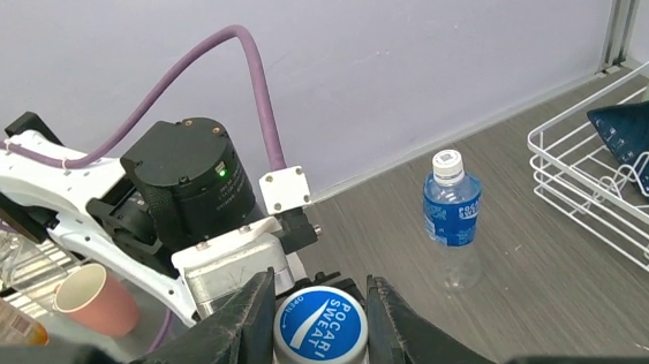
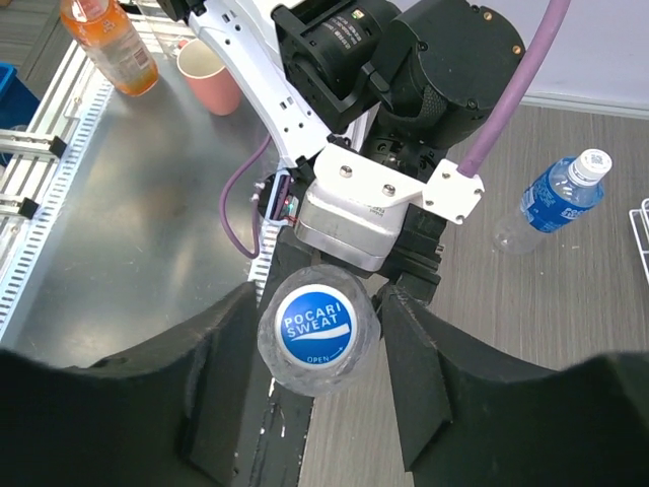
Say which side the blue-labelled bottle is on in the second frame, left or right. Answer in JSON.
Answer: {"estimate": "right"}
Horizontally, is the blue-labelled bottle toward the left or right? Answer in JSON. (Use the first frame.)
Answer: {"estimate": "right"}
